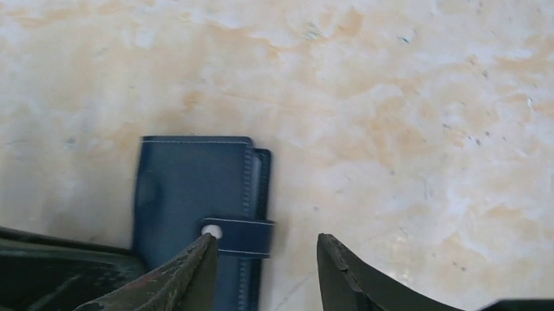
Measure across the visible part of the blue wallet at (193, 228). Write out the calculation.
Real span ~ 8.1 cm
Opposite edges: (134, 225), (272, 232)
Apparent span = sqrt((272 - 134)**2 + (232 - 225)**2) = 138 px
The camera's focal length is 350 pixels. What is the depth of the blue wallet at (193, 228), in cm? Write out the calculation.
Distance = focal length * real span / apparent span = 350 * 8.1 / 138 = 20.5 cm
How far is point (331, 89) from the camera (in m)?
0.219
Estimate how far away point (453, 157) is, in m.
0.210
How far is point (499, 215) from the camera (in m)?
0.204
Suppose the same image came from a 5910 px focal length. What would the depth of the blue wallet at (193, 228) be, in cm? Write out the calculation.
Distance = focal length * real span / apparent span = 5910 * 8.1 / 138 = 346.9 cm
